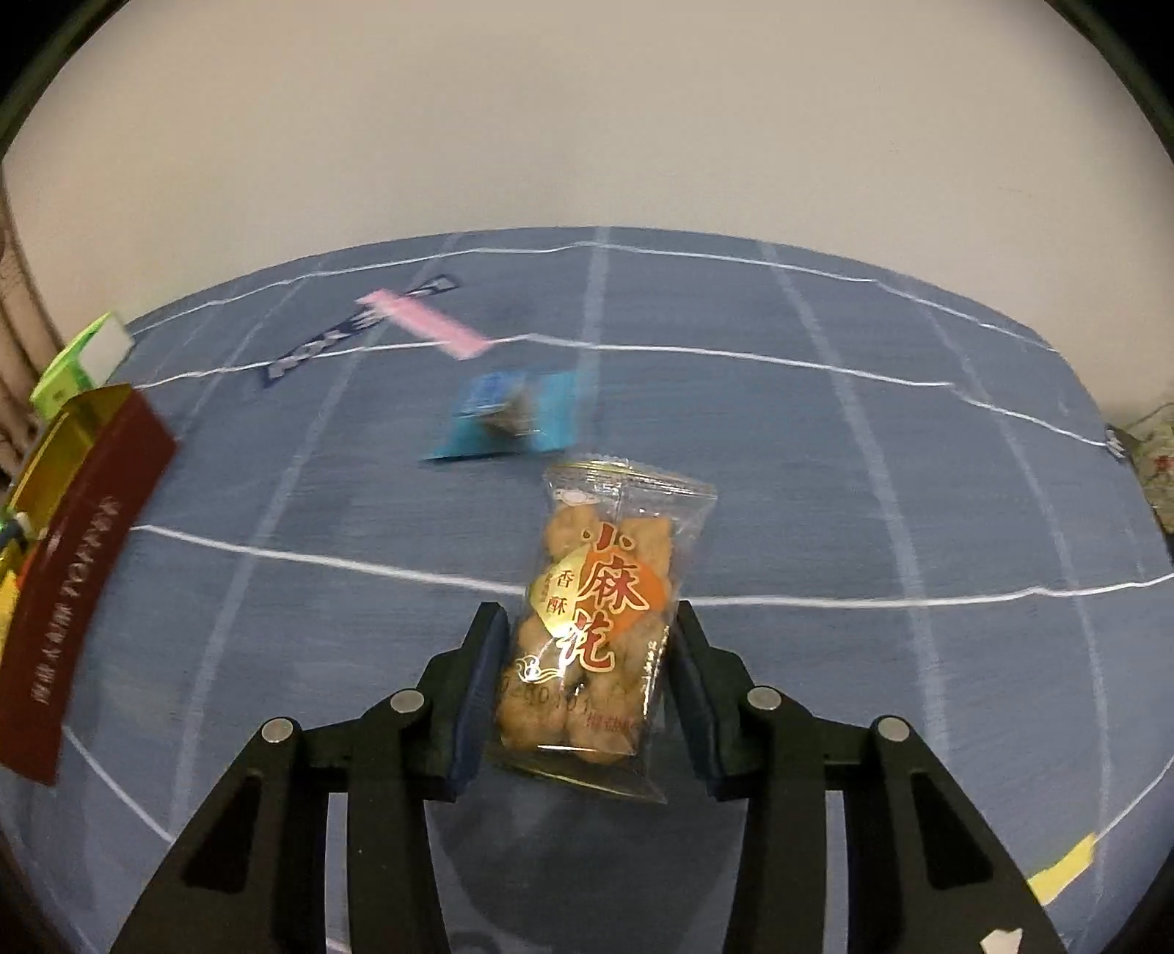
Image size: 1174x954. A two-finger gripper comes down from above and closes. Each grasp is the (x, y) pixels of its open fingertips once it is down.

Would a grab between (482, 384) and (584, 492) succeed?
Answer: Yes

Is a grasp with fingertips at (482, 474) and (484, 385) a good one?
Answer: Yes

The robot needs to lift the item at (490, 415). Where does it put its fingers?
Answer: [[409, 443], [613, 411]]

